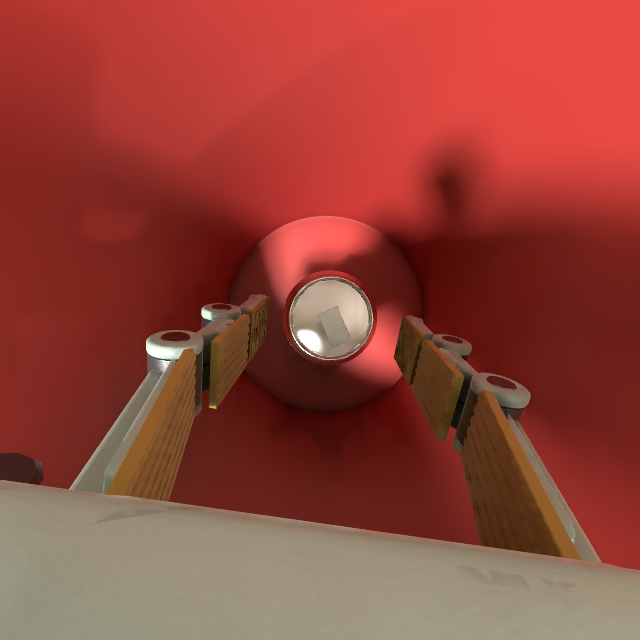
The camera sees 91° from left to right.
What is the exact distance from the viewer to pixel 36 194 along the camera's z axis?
11.8 cm

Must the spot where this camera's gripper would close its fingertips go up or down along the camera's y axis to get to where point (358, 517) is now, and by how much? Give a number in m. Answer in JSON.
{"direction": "down", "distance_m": 0.106}

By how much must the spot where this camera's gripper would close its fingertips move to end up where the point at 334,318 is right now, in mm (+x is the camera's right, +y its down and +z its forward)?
(1, -12, 2)

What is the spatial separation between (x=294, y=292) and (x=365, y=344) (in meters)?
0.059

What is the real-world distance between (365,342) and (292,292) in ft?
0.195

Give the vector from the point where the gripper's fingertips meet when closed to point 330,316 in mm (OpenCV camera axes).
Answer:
(-1, -14, 2)

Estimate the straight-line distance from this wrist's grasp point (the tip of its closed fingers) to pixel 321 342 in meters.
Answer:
0.009

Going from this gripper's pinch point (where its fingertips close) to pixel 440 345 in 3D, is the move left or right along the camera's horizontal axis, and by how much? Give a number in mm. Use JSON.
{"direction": "right", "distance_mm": 56}

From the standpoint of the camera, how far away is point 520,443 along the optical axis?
0.088m

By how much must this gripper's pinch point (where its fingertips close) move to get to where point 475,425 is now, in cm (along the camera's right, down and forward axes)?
(5.0, 2.8, -8.3)

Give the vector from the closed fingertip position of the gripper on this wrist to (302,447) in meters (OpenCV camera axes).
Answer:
(-0.023, 0.094, 0.056)

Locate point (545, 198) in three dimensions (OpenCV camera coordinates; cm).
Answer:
(11.2, -6.0, 15.4)

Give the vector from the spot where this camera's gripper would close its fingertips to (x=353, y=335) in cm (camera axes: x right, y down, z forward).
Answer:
(1.4, -0.1, 0.4)

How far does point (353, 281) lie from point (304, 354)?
0.059 meters

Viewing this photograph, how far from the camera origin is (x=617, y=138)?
0.383ft

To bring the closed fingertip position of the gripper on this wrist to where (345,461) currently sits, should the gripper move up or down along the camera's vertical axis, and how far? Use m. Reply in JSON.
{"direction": "down", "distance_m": 0.097}

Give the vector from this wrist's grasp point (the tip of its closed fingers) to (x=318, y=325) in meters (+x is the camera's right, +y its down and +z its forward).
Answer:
(-0.009, -0.008, 0.004)

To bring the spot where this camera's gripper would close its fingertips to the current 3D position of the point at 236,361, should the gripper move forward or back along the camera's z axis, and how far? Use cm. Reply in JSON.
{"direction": "back", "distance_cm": 4.4}

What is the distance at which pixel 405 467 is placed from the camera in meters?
0.214

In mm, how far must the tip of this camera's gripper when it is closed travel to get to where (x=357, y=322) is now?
19
